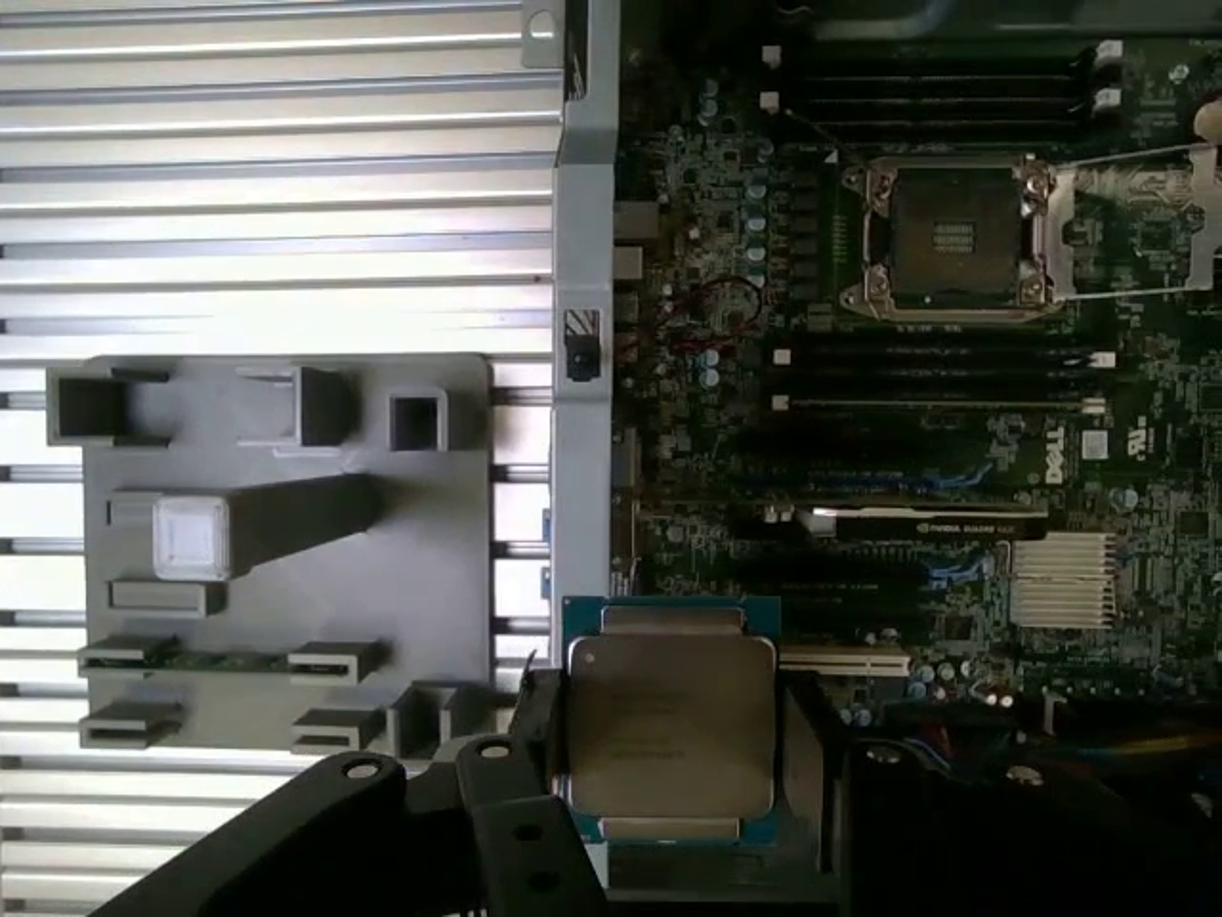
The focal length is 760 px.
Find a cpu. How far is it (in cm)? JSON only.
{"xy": [669, 709], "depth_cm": 15.6}
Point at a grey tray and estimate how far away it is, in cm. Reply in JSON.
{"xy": [442, 633], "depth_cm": 39.0}
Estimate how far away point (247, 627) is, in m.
0.395
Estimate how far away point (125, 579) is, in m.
0.393
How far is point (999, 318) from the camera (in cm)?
34.9
